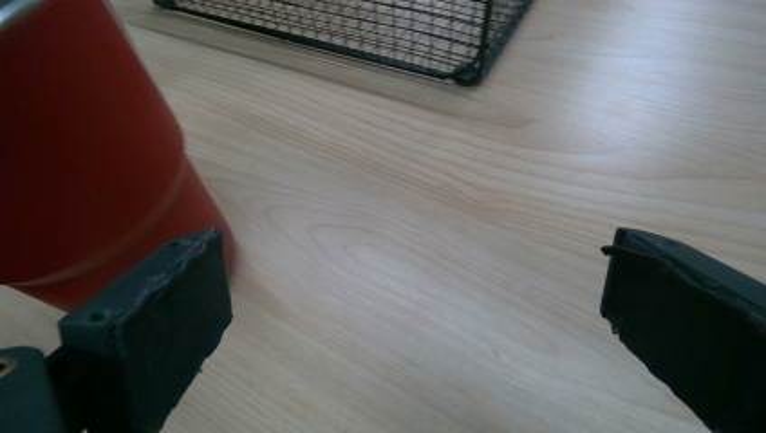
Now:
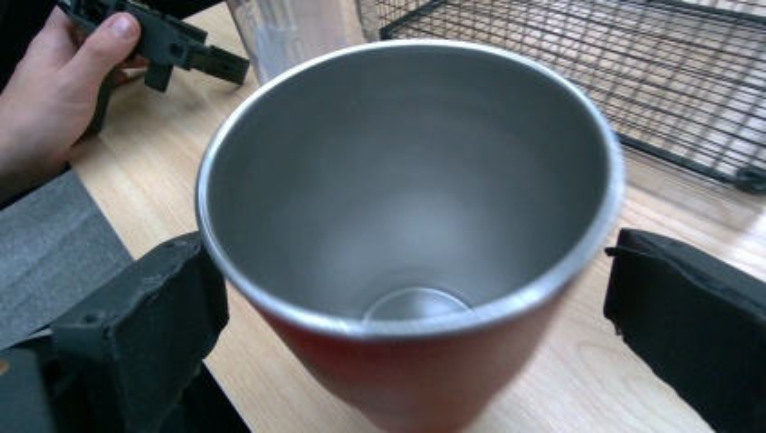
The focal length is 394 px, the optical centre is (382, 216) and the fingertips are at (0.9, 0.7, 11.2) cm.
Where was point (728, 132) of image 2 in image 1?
[437, 35]
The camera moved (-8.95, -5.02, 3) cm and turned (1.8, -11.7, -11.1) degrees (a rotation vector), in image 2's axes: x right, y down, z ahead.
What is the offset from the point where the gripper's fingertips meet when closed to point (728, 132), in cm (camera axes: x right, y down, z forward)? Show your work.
In image 1: (437, 35)
Lens distortion: small
Without the rotation = (437, 35) rotated by (-1.8, 11.7, 11.1) degrees = (556, 62)
Parallax in x = 556 - 728 = -172 px
Pixels from centre = 556 - 382 = 174 px
Depth = (focal length * move right - pixels from centre * move ahead) / parallax = (394 * (-8.95) - 174 * 3) / (-172) = (-3526.3 - 522) / (-172) = -4048.3 / (-172) = 23.5 cm
Right of the camera: about 20.9 cm
Down from the camera: about -5.0 cm
Offset = (right, down, depth) - fingertips = (20.9, -5.0, 23.5) - (0.9, 0.7, 11.2) = (20.0, -5.7, 12.3) cm
Between the fingers? no
